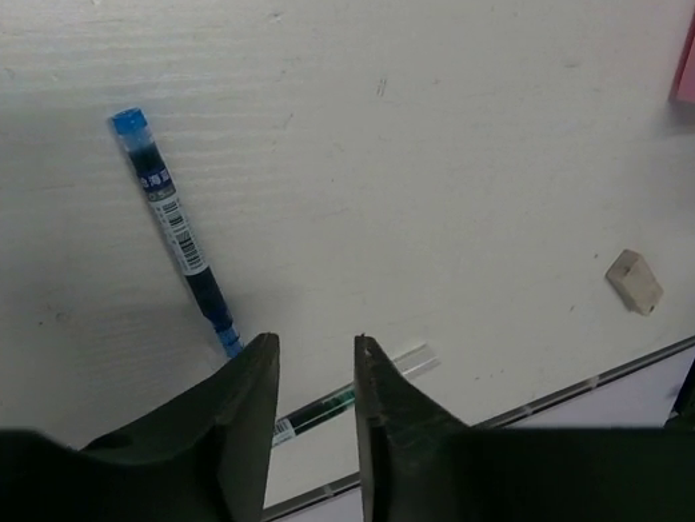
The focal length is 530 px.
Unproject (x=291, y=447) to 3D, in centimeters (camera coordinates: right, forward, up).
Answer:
(-2.8, 25.4, -9.2)

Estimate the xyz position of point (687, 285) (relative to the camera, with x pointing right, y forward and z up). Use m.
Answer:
(0.250, 0.388, -0.018)

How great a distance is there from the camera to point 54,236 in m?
0.17

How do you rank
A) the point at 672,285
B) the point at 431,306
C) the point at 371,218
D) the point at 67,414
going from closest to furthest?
1. the point at 67,414
2. the point at 371,218
3. the point at 431,306
4. the point at 672,285

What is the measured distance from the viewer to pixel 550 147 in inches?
10.26

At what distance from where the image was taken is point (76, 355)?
0.603ft

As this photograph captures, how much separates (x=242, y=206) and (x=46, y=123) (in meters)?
0.07

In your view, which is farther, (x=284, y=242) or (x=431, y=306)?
(x=431, y=306)

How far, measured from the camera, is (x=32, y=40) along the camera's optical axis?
0.14 metres

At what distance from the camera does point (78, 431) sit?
0.20 m

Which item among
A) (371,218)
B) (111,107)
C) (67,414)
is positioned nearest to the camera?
(111,107)

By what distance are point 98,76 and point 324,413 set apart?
6.66 inches

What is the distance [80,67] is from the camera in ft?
0.50

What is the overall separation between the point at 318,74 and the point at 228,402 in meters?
0.13

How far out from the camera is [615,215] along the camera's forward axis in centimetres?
30.9

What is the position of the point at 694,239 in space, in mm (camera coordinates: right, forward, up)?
(240, 366, 15)

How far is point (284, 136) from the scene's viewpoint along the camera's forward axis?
192mm

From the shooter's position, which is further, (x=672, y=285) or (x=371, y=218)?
(x=672, y=285)

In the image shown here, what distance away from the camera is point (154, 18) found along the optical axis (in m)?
0.16

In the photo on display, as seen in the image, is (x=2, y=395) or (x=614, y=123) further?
(x=614, y=123)

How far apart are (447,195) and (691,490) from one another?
0.704ft

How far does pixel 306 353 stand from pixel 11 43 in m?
0.16
